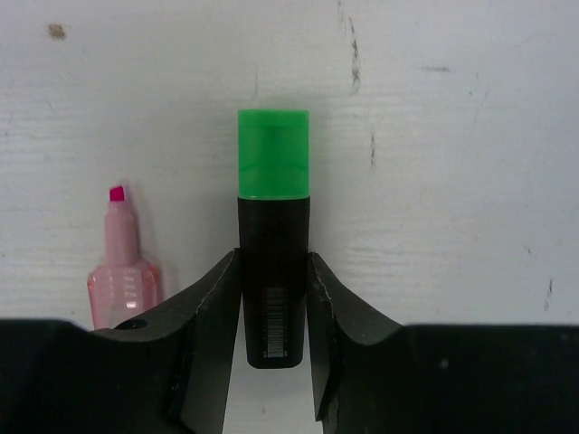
far object the point at (193, 395) vs the green-capped highlighter at (272, 163): The green-capped highlighter at (272, 163).
deeper of the point at (403, 420) and the point at (185, 90): The point at (185, 90).
camera-to-point at (397, 143) distance: 14.2cm.
Euclidean the green-capped highlighter at (272, 163)–the point at (193, 395): 7.9cm.
distance from the point at (22, 127) to the point at (265, 282): 11.3cm.
the point at (22, 127) depth: 13.7cm.
the point at (469, 64) camera depth: 13.6cm.
